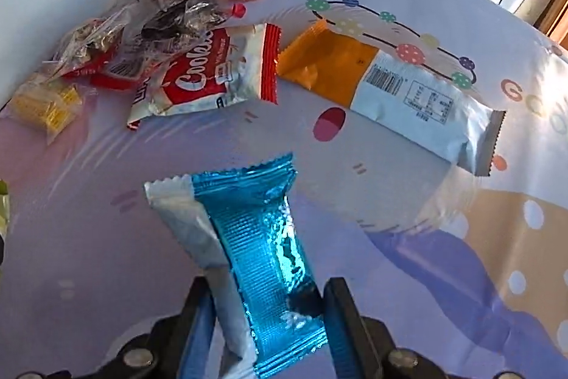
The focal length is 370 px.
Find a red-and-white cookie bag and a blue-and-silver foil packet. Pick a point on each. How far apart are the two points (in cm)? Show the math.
Red-and-white cookie bag: at (207, 76), depth ≈ 18.2 cm
Blue-and-silver foil packet: at (262, 259), depth ≈ 10.7 cm
Gap across the image ≈ 8.4 cm
Depth gap = 18.2 - 10.7 = 7.5 cm
Straight-line distance = √(gap across the image² + depth gap²) = √(8.4² + 7.5²) = 11.3 cm
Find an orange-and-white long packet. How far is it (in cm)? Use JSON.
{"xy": [389, 82], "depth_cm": 18.7}
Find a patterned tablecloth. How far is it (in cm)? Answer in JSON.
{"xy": [450, 289], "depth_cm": 15.8}
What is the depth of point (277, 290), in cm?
10.9
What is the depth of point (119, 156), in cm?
18.7
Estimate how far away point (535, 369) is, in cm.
13.7
